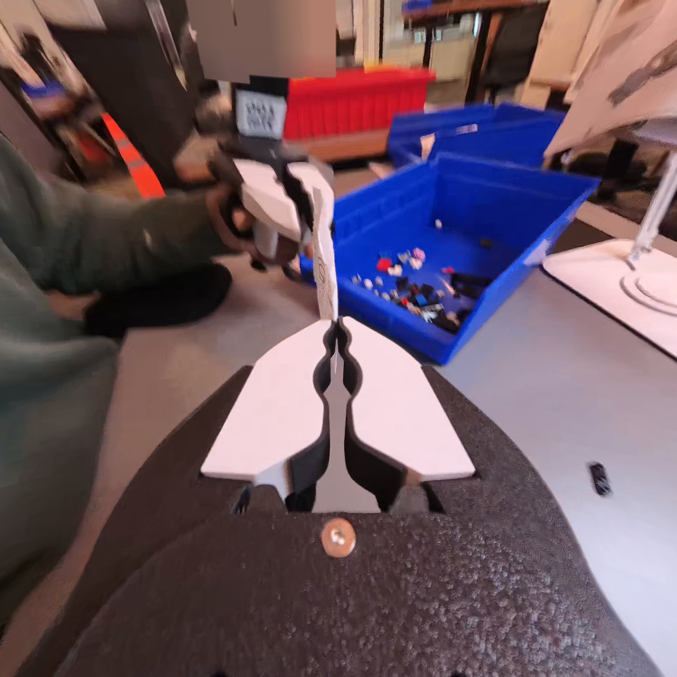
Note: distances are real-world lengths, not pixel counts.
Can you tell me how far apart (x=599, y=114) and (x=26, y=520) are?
571 millimetres

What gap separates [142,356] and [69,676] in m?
0.341

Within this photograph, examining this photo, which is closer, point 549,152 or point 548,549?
point 548,549

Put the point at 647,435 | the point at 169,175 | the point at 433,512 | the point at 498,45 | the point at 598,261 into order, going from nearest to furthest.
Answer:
the point at 433,512
the point at 647,435
the point at 598,261
the point at 169,175
the point at 498,45

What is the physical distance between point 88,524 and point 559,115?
2.945ft

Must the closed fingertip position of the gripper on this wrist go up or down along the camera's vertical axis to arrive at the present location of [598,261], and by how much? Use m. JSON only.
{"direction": "up", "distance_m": 0.095}

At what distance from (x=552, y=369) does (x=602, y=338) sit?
7.9 centimetres

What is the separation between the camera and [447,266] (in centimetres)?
39.9

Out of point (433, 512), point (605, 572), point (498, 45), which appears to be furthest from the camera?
point (498, 45)

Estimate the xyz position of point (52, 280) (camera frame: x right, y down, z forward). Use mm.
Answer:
(-327, -66, 325)

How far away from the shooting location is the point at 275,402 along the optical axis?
0.082m

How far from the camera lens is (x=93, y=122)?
10.586ft

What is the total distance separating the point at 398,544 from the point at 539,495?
1.33 inches

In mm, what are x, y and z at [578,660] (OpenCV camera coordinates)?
(32, 43, 38)

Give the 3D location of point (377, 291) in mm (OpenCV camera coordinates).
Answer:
(50, -60, 364)

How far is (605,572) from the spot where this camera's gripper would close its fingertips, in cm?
22.3

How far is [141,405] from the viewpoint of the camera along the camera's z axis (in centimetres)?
27.5

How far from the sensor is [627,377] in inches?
10.38

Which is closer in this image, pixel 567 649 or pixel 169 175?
pixel 567 649

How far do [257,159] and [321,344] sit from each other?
19.6 cm

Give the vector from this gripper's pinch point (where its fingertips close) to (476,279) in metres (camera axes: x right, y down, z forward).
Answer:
(0.178, -0.067, 0.220)

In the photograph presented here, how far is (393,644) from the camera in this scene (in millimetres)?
39

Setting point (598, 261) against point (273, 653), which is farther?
point (598, 261)

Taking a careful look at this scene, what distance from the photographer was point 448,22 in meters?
2.443

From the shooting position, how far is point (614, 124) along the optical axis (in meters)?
0.263

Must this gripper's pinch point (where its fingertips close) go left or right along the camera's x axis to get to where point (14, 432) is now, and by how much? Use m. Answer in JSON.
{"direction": "left", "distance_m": 0.210}

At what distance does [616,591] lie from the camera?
0.546ft
